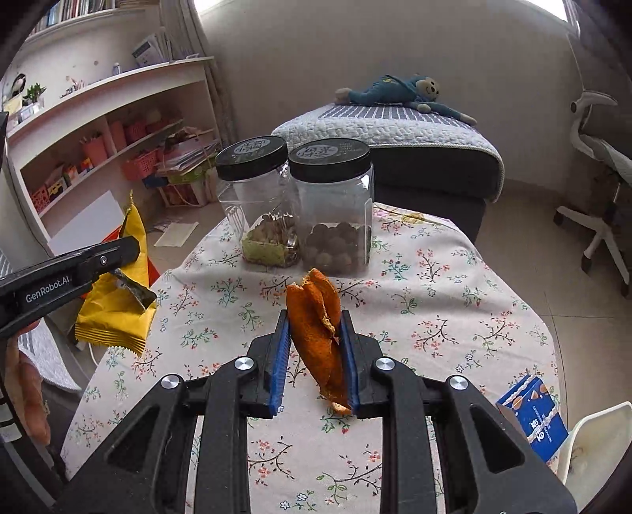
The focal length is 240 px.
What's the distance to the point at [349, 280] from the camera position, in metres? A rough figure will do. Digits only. 0.30
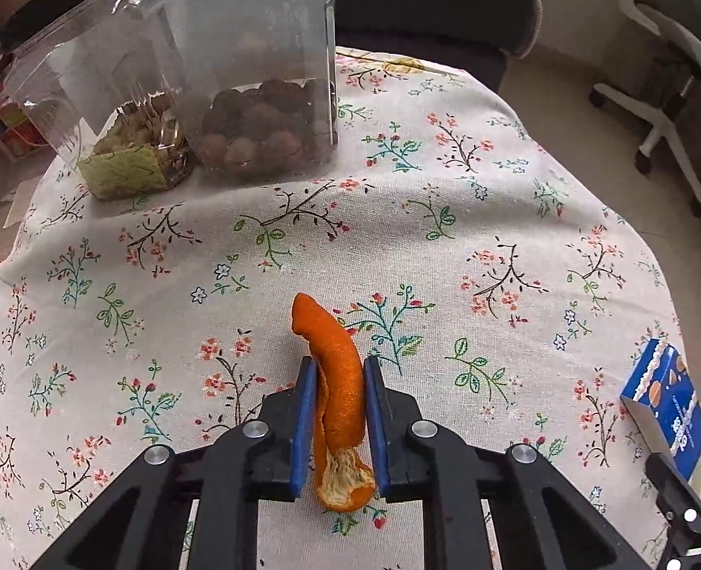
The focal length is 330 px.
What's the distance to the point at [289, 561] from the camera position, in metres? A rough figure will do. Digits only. 0.11
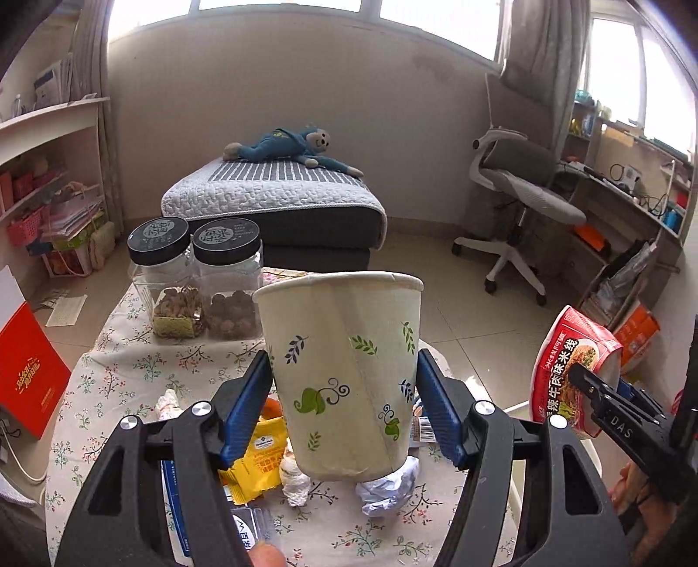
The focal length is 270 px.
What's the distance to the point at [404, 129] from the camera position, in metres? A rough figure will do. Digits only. 1.07
